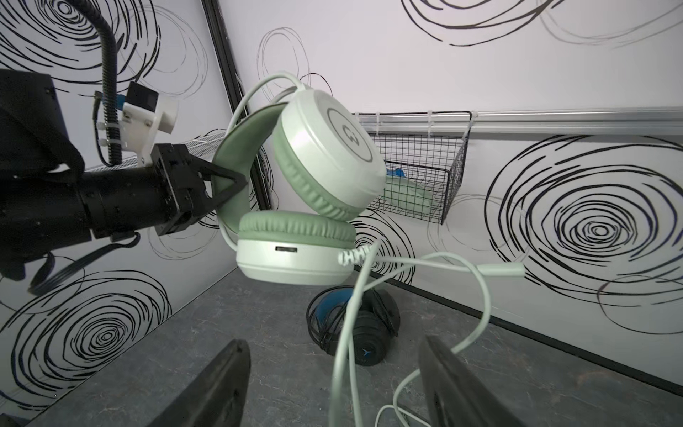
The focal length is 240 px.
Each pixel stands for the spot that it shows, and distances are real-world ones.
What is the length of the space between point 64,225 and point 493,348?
2.228 feet

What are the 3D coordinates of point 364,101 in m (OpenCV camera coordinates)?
(0.071, -0.241, 0.552)

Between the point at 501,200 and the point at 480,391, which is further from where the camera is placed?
the point at 501,200

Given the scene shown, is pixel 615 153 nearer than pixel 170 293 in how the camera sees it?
Yes

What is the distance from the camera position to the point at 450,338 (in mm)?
527

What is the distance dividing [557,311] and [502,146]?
1.148 feet

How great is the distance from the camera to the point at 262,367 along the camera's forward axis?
52.2 cm

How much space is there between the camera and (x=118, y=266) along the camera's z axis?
612mm

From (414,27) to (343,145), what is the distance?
410 millimetres

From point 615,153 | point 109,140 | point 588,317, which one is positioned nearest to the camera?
point 109,140

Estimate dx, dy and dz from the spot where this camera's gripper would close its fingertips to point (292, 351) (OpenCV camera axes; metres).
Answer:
(-0.093, 0.246, 0.452)

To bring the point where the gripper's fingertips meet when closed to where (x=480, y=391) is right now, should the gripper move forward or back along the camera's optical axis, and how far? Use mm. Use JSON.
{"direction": "back", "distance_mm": 30}

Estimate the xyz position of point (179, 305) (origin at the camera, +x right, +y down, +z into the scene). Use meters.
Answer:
(-0.487, 0.274, 0.751)

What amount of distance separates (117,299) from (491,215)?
0.928 m

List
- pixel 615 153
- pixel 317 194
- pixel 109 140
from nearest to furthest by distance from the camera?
pixel 317 194 → pixel 109 140 → pixel 615 153

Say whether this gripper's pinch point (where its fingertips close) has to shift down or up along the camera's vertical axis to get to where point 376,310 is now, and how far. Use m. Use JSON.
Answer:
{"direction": "down", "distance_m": 0.142}

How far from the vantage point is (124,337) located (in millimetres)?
647

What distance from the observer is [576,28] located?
330mm

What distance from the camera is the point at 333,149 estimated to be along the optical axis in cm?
16.2

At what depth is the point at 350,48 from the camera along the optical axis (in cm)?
52.0

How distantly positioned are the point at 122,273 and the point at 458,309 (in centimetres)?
87.3

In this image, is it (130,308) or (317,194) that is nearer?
(317,194)

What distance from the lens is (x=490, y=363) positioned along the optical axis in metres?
0.475

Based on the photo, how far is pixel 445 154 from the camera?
18.61 inches

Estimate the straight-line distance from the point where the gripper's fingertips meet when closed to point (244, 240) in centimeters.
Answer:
11.2

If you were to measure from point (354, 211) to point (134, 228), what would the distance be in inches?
8.25

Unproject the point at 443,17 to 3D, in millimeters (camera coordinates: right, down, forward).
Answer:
(187, -311, 407)
